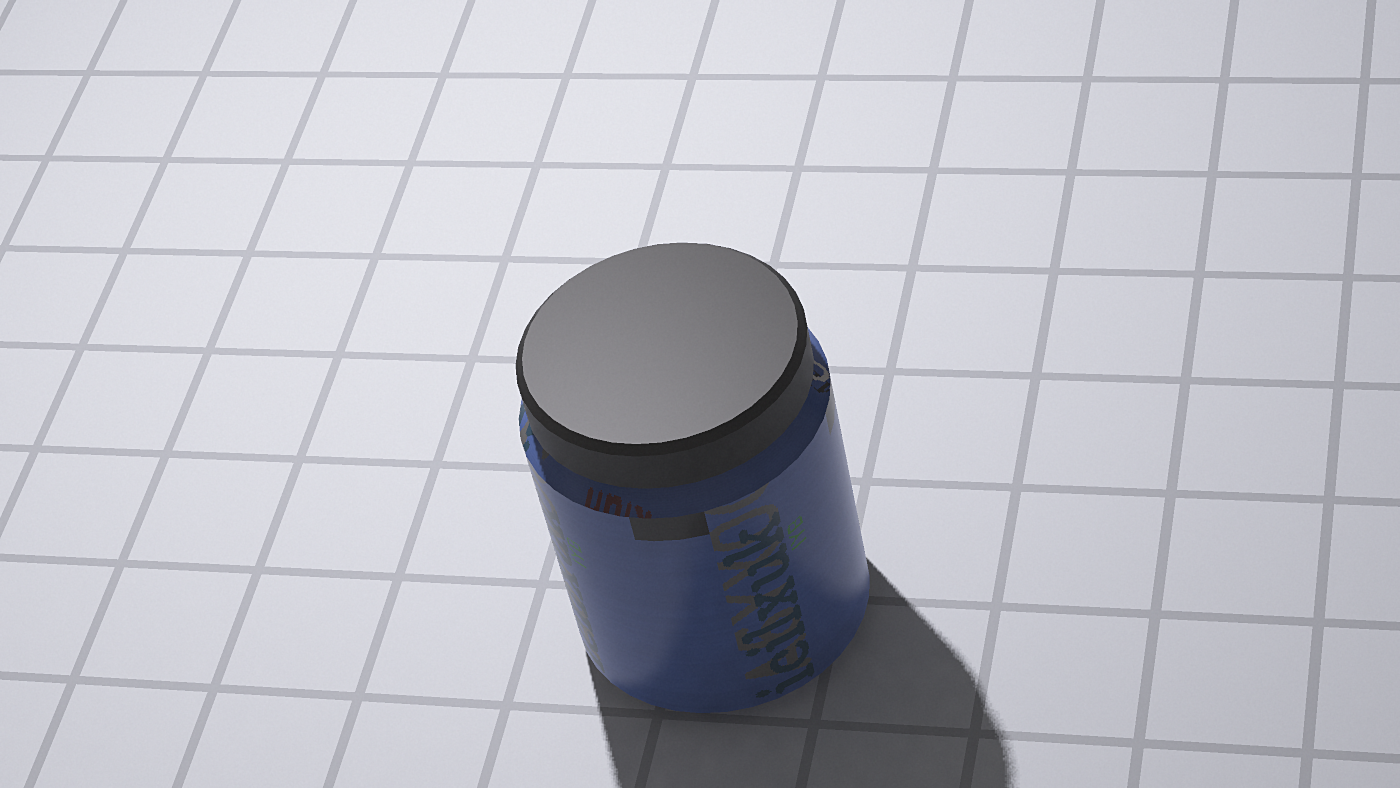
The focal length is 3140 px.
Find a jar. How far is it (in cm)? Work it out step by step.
Pixel: (693, 476)
Endpoints: (643, 247), (735, 709)
Size in the image = √((735 − 643)² + (709 − 247)²) = 471 px
Real size ≈ 11.6 cm
Distance from the camera = focal length × real size ÷ size in the image = 3140 × 11.6 ÷ 471 = 77.3 cm
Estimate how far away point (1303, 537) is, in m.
0.787
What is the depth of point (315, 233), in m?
0.928
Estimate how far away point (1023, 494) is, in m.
0.813
